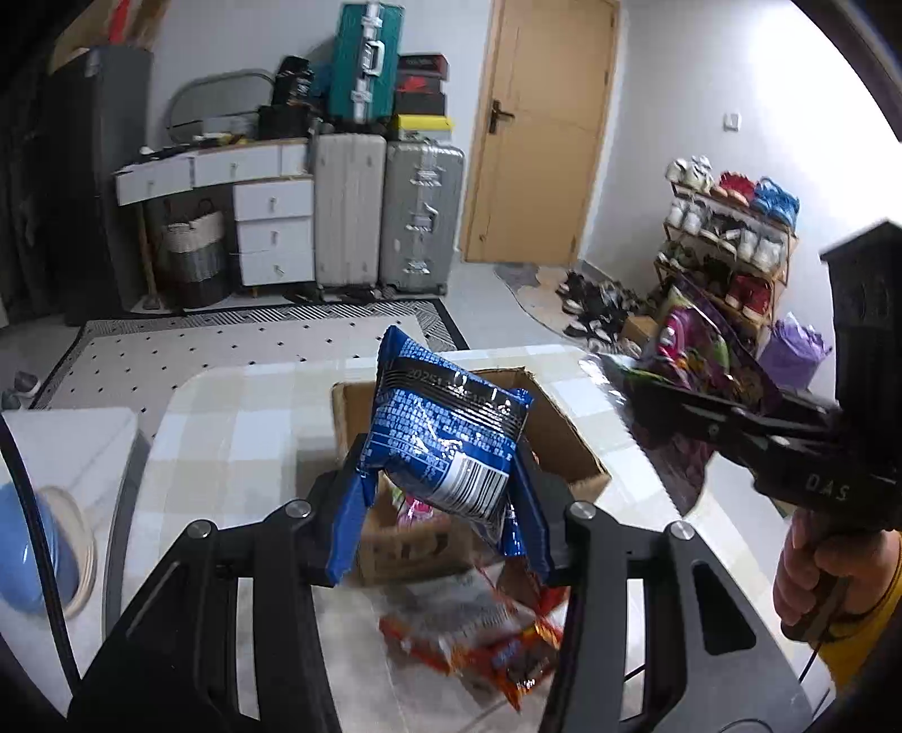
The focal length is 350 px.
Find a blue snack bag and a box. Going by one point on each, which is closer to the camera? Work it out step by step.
Blue snack bag: at (446, 431), depth ~ 10.7 cm
Box: at (433, 548), depth ~ 26.6 cm
Depths: 10.7 < 26.6
Answer: blue snack bag
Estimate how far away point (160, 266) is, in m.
1.541
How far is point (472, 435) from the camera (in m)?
0.108
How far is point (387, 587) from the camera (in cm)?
29.5
